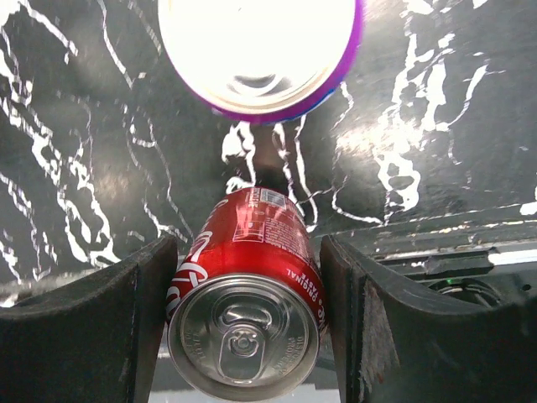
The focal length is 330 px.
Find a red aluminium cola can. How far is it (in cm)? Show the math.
Location: (245, 310)
Edges: (167, 296), (323, 292)
Span in pixels = sqrt((323 - 167)^2 + (296 - 292)^2) = 156 px
True span ≈ 5.6 cm
Depth = focal length * true span / span in pixels = 330 * 5.6 / 156 = 11.8 cm
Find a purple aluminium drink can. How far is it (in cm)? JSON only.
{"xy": [263, 60], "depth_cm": 20.1}
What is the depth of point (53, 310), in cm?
7.3
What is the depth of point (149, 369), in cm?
12.2
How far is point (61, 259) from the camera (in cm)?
27.1
